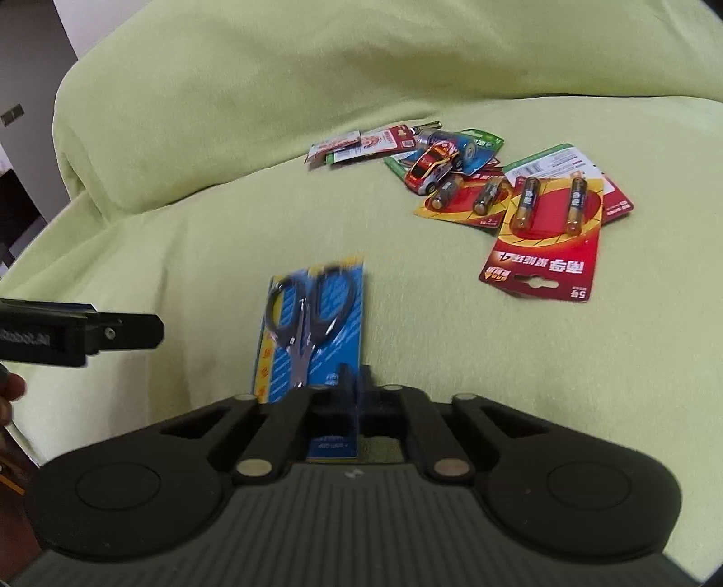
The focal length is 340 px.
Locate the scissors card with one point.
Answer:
(312, 325)

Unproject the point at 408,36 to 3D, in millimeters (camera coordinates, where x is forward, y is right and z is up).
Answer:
(332, 65, 318)

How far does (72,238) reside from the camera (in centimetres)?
57.5

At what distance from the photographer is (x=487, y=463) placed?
0.208ft

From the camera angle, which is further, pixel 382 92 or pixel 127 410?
pixel 382 92

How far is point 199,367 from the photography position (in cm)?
23.1

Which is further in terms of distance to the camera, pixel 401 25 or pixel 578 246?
pixel 401 25

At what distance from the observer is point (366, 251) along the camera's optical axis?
25.5 cm

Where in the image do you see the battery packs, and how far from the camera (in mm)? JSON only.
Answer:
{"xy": [547, 226], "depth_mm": 199}

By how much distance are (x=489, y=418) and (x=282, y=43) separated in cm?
46.0

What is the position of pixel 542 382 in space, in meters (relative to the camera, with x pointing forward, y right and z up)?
(0.140, 0.089, -0.044)

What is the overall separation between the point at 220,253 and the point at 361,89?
0.278 meters

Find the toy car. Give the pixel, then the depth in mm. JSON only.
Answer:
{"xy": [432, 170], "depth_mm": 284}

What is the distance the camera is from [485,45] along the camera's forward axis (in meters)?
0.324

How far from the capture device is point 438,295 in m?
0.201

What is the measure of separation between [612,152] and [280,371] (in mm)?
340

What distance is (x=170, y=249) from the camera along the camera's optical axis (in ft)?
1.372

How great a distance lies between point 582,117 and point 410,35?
233 mm

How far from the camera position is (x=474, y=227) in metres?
0.233

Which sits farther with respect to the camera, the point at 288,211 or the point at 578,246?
the point at 288,211
